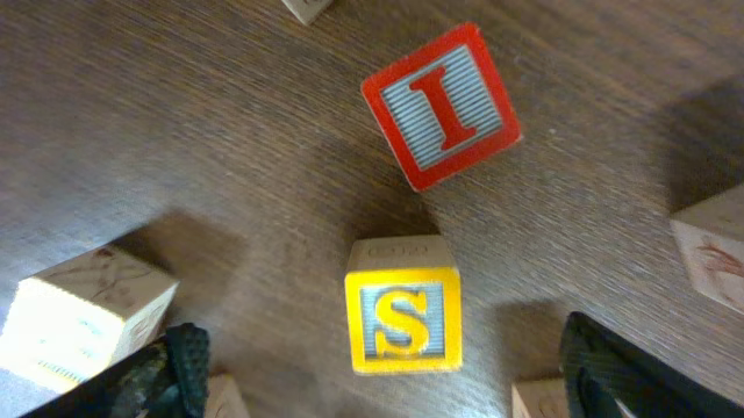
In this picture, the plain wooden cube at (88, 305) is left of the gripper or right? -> Left.
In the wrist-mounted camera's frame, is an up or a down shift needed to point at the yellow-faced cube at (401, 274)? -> Up.
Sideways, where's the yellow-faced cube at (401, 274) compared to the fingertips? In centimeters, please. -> Right by 0.9 cm.
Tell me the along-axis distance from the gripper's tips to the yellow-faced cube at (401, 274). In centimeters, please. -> Around 1.2 cm.
